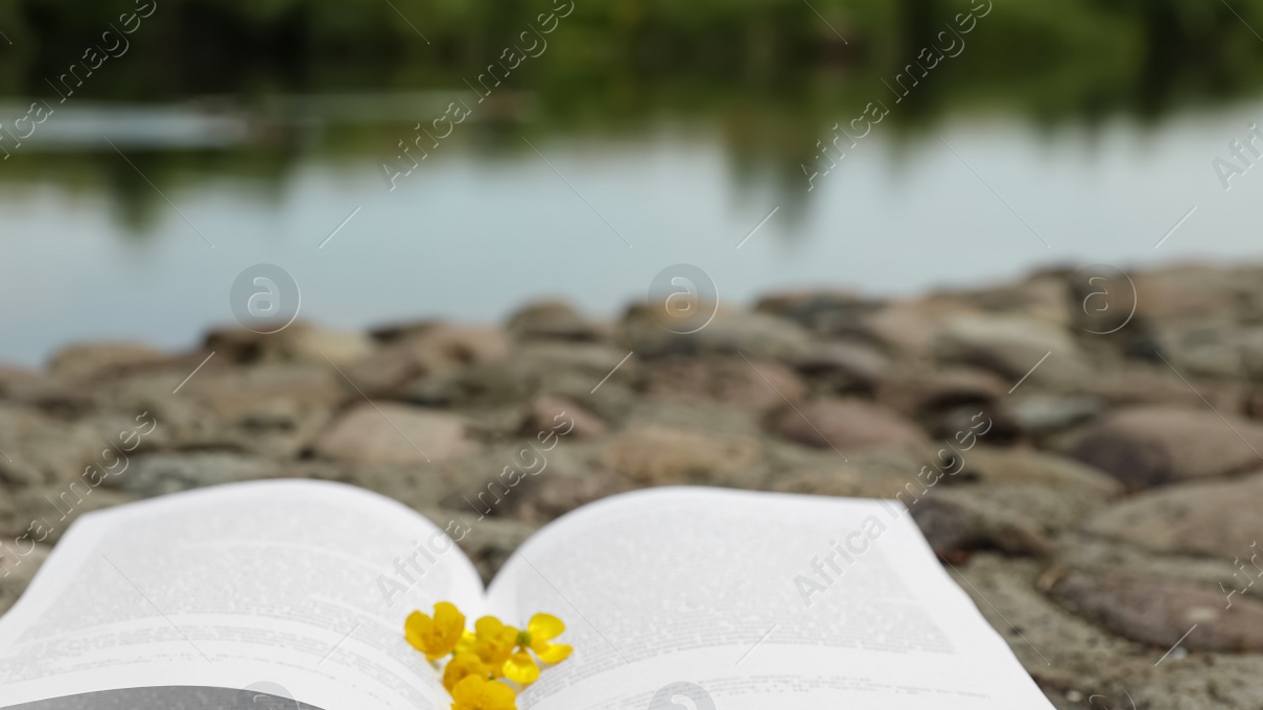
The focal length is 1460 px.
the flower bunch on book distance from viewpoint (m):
0.31
